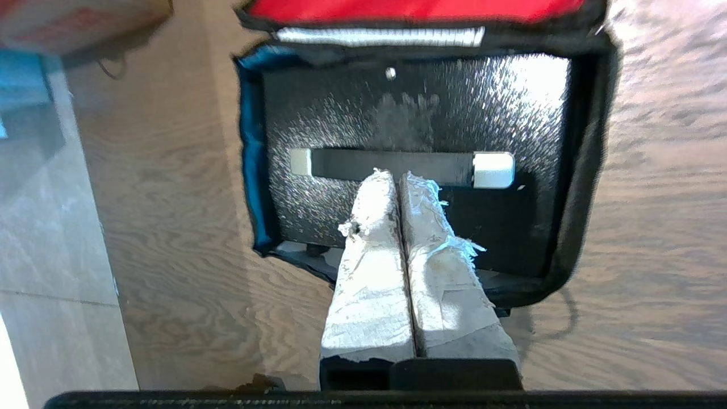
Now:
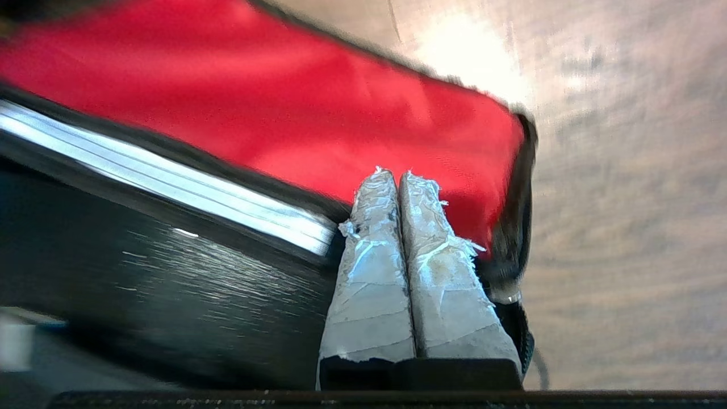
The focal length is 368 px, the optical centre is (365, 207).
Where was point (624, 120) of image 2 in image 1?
[632, 59]
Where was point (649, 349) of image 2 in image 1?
[611, 234]
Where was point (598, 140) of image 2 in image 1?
hidden
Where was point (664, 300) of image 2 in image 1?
[631, 200]
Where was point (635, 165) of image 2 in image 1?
[632, 96]
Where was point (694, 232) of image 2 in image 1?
[667, 152]
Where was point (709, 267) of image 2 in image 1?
[671, 179]
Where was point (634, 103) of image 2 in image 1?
[643, 45]
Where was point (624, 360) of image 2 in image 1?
[591, 240]
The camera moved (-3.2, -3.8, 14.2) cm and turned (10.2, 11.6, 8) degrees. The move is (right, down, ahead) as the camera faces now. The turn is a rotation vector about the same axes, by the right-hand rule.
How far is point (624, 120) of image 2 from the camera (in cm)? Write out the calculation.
Same point in image 1: (632, 59)
Lens distortion: small
Without the rotation = (632, 59) rotated by (-10.2, -11.6, -8) degrees = (506, 117)
Disparity in x = 506 - 624 = -118 px
Pixels from centre = 506 - 365 = 141 px
Depth = (focal length · move right - pixels from centre · move ahead) / disparity = (368 · (-3.2) - 141 · 14.2) / (-118) = (-1177.6 - 2002.2) / (-118) = -3179.8 / (-118) = 26.9 cm
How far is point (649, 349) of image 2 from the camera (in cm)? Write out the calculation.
Same point in image 1: (611, 234)
Lens distortion: small
Without the rotation = (611, 234) rotated by (-10.2, -11.6, -8) degrees = (524, 268)
Disparity in x = 524 - 649 = -125 px
Pixels from centre = 524 - 365 = 159 px
Depth = (focal length · move right - pixels from centre · move ahead) / disparity = (368 · (-3.2) - 159 · 14.2) / (-125) = (-1177.6 - 2257.8) / (-125) = -3435.4 / (-125) = 27.5 cm
